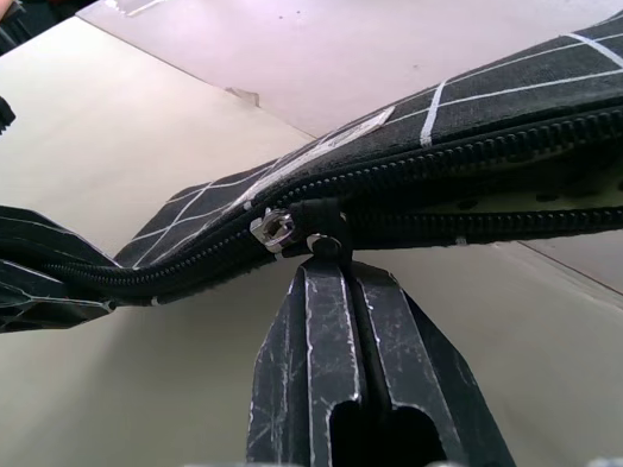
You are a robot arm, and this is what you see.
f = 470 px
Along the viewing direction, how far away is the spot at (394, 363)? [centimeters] About 6.3 cm
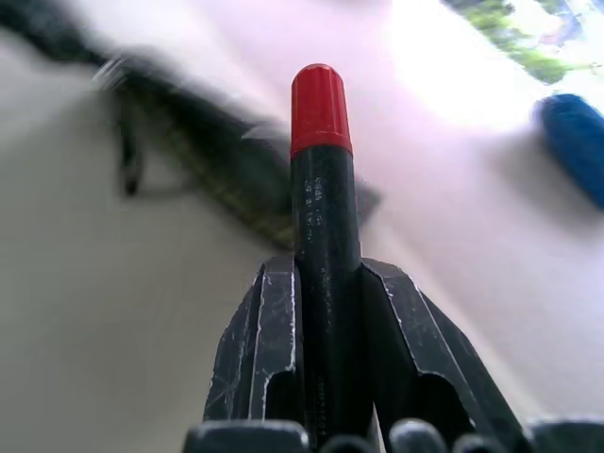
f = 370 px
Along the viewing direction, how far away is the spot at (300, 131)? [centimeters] About 10.5 cm
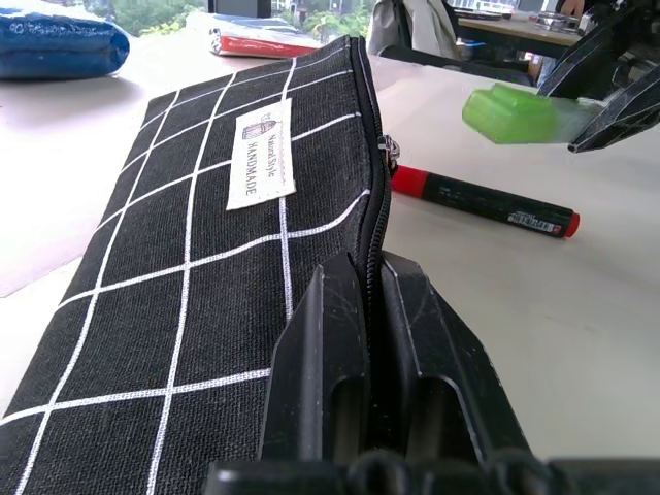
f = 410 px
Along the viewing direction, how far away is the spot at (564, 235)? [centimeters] About 23.8 cm
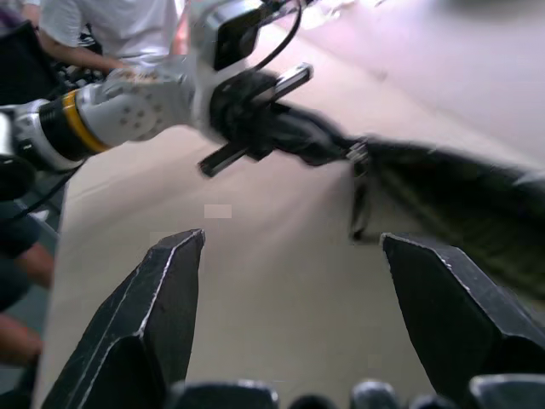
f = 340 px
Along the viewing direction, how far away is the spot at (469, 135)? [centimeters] About 29.1 cm
